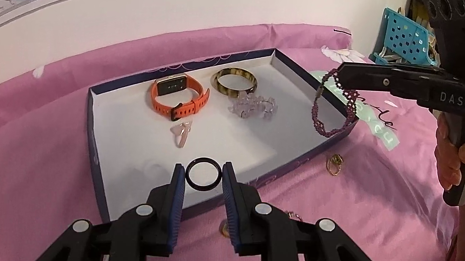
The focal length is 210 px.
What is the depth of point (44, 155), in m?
0.193
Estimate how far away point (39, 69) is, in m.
0.259
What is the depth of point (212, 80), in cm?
29.7
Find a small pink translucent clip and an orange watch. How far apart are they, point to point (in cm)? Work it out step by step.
Small pink translucent clip: at (182, 130), depth ~ 23.0 cm
Orange watch: at (172, 84), depth ~ 27.0 cm
Gap across the image ~ 6.0 cm
Depth gap = 27.0 - 23.0 = 4.0 cm
Distance = sqrt(gap across the image**2 + depth gap**2) = sqrt(6.0**2 + 4.0**2) = 7.2 cm
